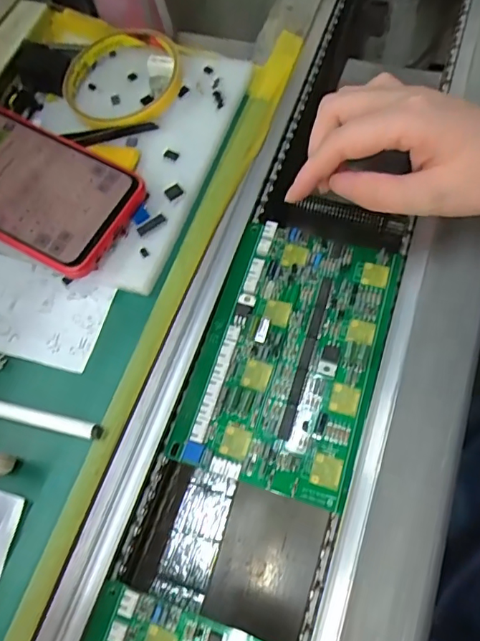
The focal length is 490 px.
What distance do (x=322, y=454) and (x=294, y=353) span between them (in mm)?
58

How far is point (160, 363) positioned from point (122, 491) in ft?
0.228

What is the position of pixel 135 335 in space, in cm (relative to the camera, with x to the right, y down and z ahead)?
(-6.0, 0.9, 28.5)

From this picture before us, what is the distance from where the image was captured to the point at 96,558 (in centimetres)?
24.1

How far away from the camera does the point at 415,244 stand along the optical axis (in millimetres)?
309

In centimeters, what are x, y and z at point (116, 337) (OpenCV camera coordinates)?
(-7.2, 1.0, 28.7)

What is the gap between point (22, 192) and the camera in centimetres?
29.5

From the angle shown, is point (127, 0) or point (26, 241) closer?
point (26, 241)

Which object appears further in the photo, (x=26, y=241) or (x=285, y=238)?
(x=285, y=238)

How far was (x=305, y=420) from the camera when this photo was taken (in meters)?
0.268

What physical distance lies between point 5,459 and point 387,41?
609 millimetres

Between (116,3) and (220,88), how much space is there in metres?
0.180

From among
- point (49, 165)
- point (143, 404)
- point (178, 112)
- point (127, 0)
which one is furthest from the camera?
point (127, 0)

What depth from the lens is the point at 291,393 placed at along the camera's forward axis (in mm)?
274

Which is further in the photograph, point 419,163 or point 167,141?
point 167,141

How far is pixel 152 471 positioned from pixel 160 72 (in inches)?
10.56

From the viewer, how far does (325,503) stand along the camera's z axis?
25.0 centimetres

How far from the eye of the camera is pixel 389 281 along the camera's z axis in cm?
29.7

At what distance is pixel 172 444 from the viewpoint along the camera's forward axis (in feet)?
0.885

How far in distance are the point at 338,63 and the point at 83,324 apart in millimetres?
408

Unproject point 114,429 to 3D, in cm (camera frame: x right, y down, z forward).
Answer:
(-6.6, 5.8, 26.0)

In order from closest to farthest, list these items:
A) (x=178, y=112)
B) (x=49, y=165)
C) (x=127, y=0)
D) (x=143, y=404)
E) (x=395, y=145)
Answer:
(x=395, y=145), (x=143, y=404), (x=49, y=165), (x=178, y=112), (x=127, y=0)

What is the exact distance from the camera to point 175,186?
1.008 ft
